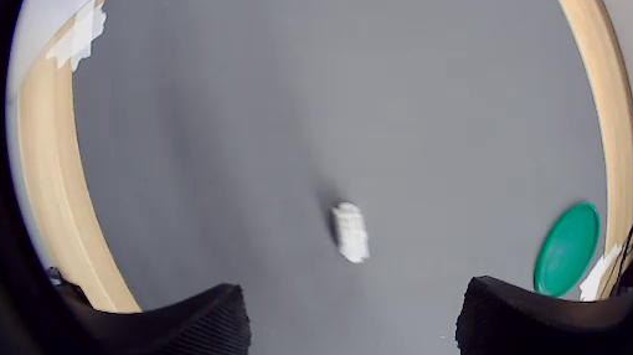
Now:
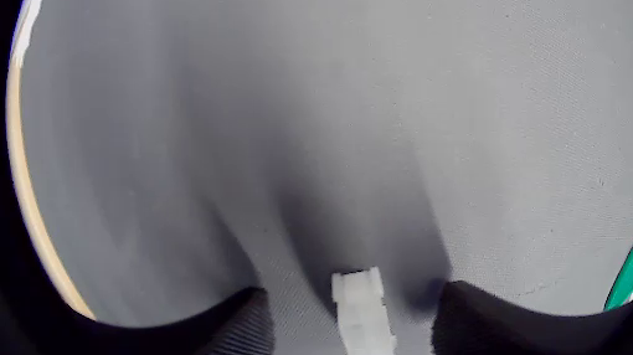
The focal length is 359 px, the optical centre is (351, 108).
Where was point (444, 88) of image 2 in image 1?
[382, 124]
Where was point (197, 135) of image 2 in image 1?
[269, 138]
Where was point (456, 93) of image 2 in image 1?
[387, 127]
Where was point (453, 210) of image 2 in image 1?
[385, 180]
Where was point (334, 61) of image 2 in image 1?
[335, 110]
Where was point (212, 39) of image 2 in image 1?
[279, 94]
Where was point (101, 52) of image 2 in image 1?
[202, 88]
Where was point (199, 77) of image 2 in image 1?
[271, 111]
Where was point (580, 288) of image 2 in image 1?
[486, 254]
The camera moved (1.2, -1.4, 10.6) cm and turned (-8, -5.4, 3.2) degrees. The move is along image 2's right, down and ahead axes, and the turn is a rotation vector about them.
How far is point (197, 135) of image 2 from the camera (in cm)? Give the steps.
Same point in image 1: (269, 138)
Lens distortion: too large to triangulate
Depth by eye ≈ 7.8 cm
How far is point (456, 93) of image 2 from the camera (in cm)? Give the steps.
Same point in image 1: (387, 127)
Lens distortion: small
Without the rotation = (387, 127) rotated by (8, 5.4, -3.2) degrees = (421, 74)
Shift in x = 421 - 456 = -35 px
Pixels from centre = 421 - 351 = 70 px
Depth = (focal length · move right - pixels from centre · move ahead) / shift = (359 · 1.2 - 70 · 10.6) / (-35) = (430.8 - 742) / (-35) = -311.2 / (-35) = 8.9 cm
